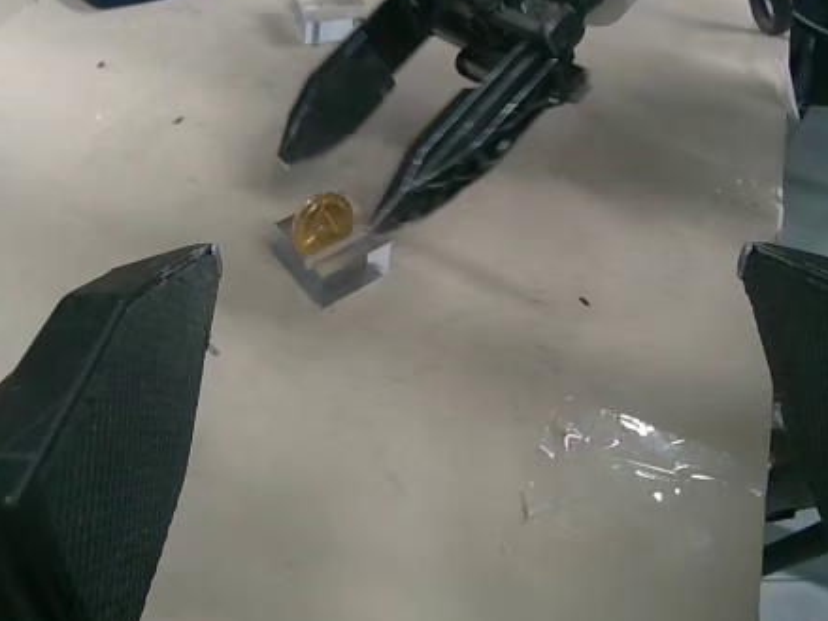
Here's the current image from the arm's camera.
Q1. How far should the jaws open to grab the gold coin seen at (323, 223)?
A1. 2 centimetres

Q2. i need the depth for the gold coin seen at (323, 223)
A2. 25 centimetres

